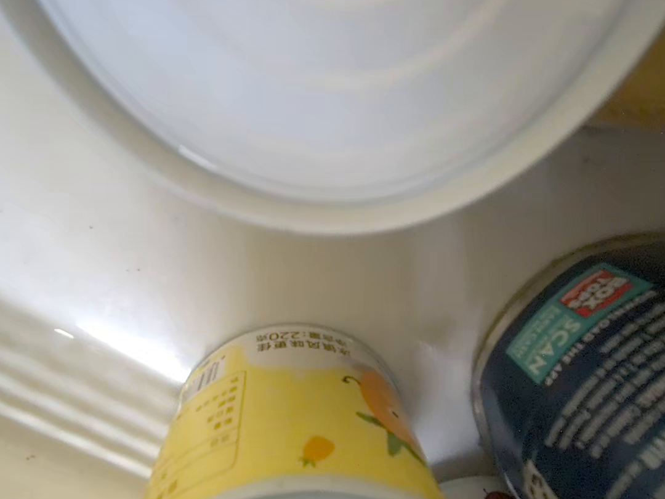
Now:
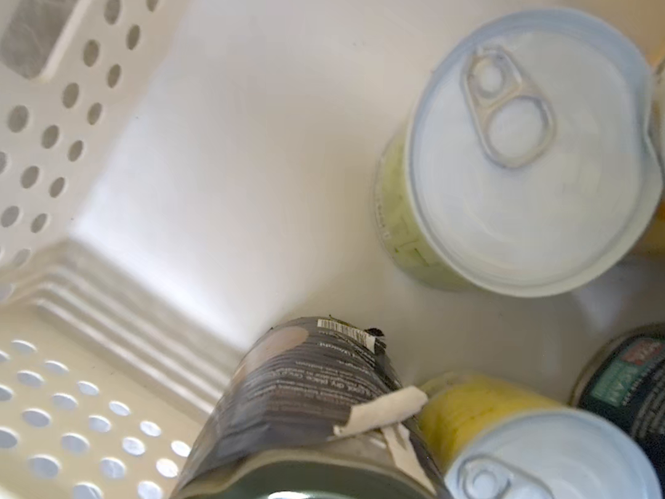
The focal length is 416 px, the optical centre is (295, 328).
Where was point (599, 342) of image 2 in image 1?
[535, 261]
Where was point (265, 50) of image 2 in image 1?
out of view
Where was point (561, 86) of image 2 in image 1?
out of view
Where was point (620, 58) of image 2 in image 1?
out of view
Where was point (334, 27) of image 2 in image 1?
out of view
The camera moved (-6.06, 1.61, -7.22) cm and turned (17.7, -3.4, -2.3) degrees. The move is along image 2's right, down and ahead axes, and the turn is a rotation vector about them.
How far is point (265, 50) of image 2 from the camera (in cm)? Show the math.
Same point in image 1: out of view, so can't triangulate
Estimated depth ≈ 17.6 cm
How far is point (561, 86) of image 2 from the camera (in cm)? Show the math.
Same point in image 1: out of view, so can't triangulate
Estimated depth ≈ 12.2 cm
